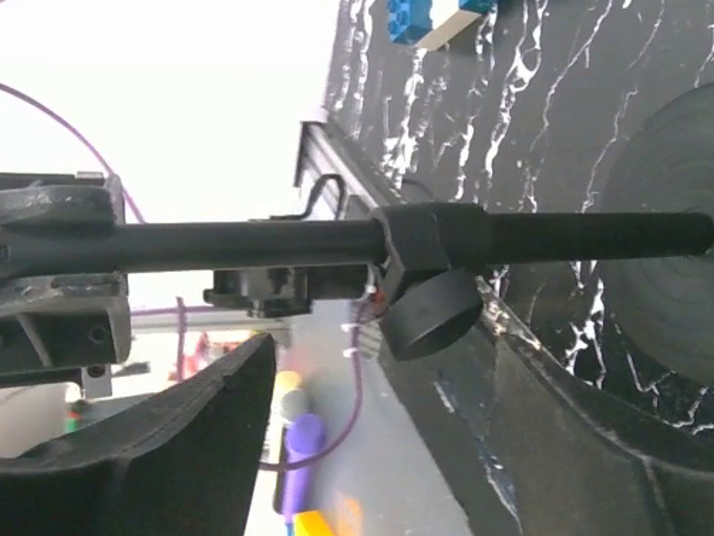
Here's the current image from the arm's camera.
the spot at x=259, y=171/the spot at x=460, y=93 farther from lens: spot at x=259, y=171
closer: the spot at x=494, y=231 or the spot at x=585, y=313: spot at x=494, y=231
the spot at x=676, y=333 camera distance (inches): 8.1
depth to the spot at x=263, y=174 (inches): 30.7
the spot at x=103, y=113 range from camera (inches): 26.9
